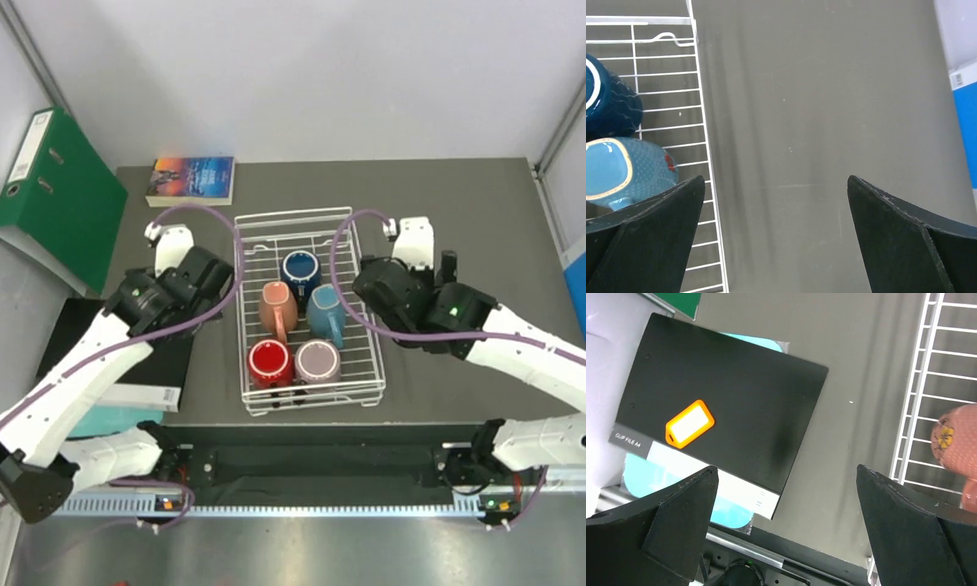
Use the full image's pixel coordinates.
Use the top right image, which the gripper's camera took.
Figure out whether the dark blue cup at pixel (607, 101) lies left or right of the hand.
Pretty sure it's left.

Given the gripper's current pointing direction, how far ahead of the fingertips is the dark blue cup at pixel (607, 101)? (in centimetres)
That'd be 11.1 cm.

